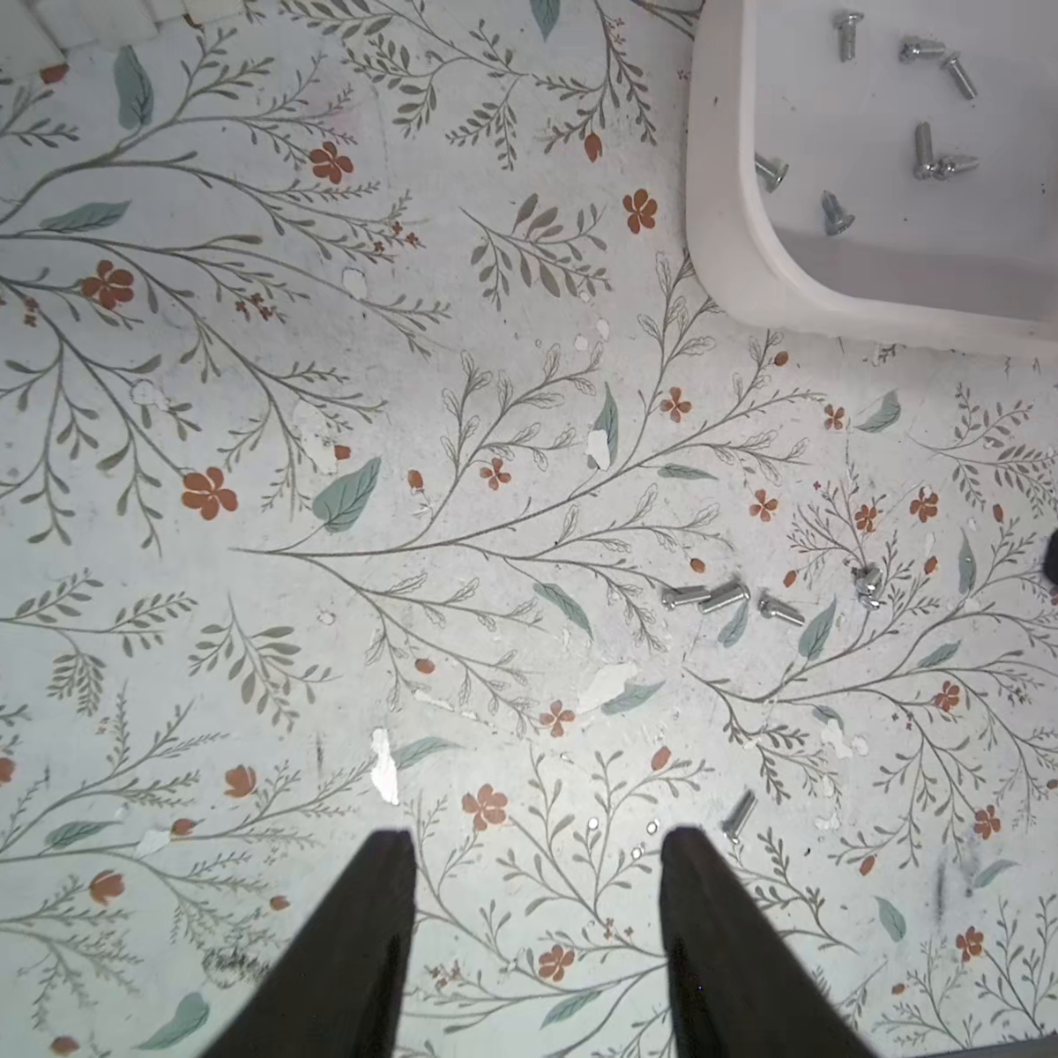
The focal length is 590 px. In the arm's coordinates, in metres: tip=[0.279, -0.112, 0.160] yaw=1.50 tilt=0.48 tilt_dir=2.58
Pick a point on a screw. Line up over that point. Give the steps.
Screw: pixel (914, 49)
Going straight down, the gripper lands at: (458, 639)
Error right in the picture: about 0.212 m
Error up in the picture: about 0.247 m
Picture right, in the arm's axes = (cos(yaw), sin(yaw)) = (cos(1.50), sin(1.50)) = (0.071, 0.997)
Picture up, in the arm's axes = (-sin(yaw), cos(yaw)) = (-0.997, 0.071)
Move = error right * picture right + error up * picture up = 0.212 * (0.071, 0.997) + 0.247 * (-0.997, 0.071) = (-0.231, 0.229) m
Goal = tip + move = (0.279, -0.112) + (-0.231, 0.229) = (0.048, 0.117) m
Length of the move = sqrt((-0.231)^2 + 0.229^2) = 0.325 m
Lined up to begin with (within 0.02 m)? 0.325 >= 0.02, so no
